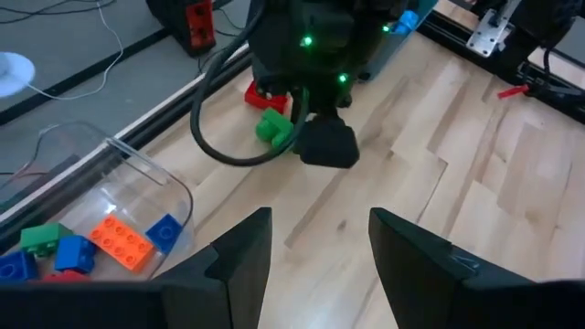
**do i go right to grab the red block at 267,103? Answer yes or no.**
no

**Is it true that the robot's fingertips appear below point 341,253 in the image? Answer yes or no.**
no

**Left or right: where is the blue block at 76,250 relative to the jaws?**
left

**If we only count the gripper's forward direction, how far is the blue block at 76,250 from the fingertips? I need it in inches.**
6.1 in

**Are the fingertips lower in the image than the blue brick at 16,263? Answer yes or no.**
no

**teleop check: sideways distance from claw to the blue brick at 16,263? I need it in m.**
left 0.291 m

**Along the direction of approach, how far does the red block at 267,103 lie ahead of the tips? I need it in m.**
0.363 m

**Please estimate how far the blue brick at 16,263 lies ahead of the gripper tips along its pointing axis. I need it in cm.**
14.7 cm

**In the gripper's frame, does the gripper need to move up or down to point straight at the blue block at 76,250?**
down

